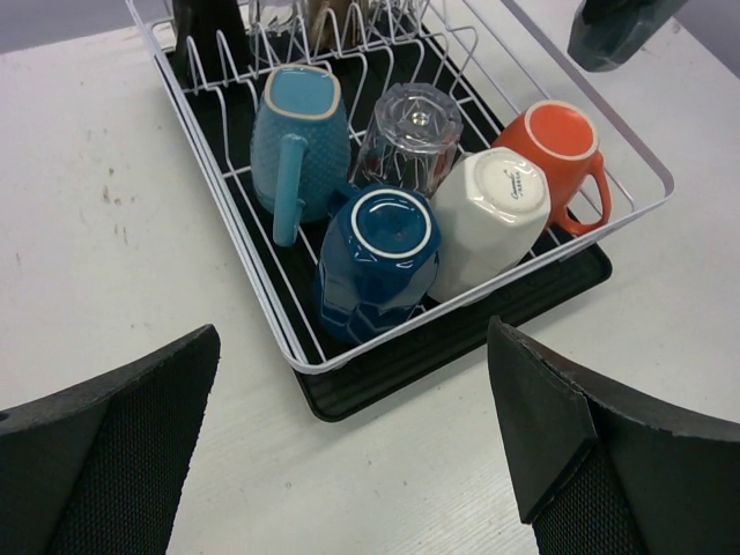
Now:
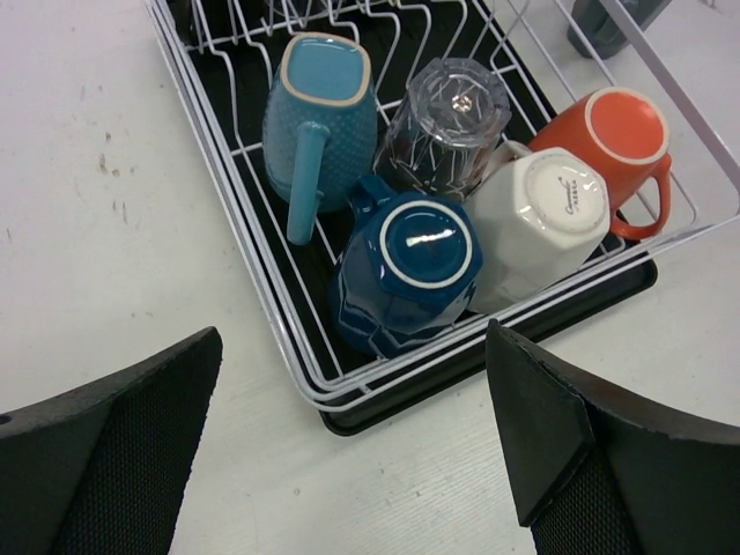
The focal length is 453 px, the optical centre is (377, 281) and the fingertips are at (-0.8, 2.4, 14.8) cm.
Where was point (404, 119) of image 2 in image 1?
[372, 138]
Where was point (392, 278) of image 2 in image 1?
[363, 251]
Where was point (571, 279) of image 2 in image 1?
[528, 264]
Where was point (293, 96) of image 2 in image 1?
[275, 113]
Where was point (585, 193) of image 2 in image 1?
[527, 181]
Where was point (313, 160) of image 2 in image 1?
[294, 167]
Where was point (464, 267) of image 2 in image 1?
[425, 239]
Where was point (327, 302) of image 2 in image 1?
[311, 301]
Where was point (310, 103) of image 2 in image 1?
[290, 118]
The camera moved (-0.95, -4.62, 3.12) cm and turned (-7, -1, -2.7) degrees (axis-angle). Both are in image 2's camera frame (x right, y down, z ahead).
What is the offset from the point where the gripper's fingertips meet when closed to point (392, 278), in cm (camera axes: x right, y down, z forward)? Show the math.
Match in image 1: (363, 251)
Lens distortion: small
Without the rotation = (363, 251) rotated by (7, 1, 2.7) degrees = (374, 194)
Shift in y = 194 - 278 = -84 px
Pixels from centre = 194 - 281 = -87 px
Depth = (focal length × move down - pixels from centre × move ahead) / shift = (453 × (-4.62) - (-87) × 3.12) / (-84) = (-2092.86 - (-271.44)) / (-84) = -1821.42 / (-84) = 21.7 cm
Right of the camera = (x - centre x) × depth / focal length = (392 - 377) × 21.7 / 453 = 0.7 cm
Down from the camera = (y - centre y) × depth / focal length = (278 - 281) × 21.7 / 453 = -0.1 cm
From the fingertips = (right, down, depth) - fingertips = (0.7, -0.1, 21.7) - (-0.8, 2.4, 14.8) = (1.5, -2.5, 6.9) cm
Is that point where the fingertips would close? no
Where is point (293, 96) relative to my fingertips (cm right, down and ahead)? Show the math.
Match in image 1: (275, 113)
Lens distortion: small
Without the rotation = (275, 113) rotated by (7, 1, 2.7) degrees = (288, 43)
Shift in y = 43 - 96 = -53 px
Pixels from centre = 43 - 281 = -238 px
Depth = (focal length × move down - pixels from centre × move ahead) / shift = (453 × (-4.62) - (-238) × 3.12) / (-53) = (-2092.86 - (-742.56)) / (-53) = -1350.3 / (-53) = 25.5 cm
Right of the camera = (x - centre x) × depth / focal length = (293 - 377) × 25.5 / 453 = -4.7 cm
Down from the camera = (y - centre y) × depth / focal length = (96 - 281) × 25.5 / 453 = -10.4 cm
From the fingertips = (right, down, depth) - fingertips = (-4.7, -10.4, 25.5) - (-0.8, 2.4, 14.8) = (-3.9, -12.8, 10.7) cm
Is that point where the fingertips would close? no
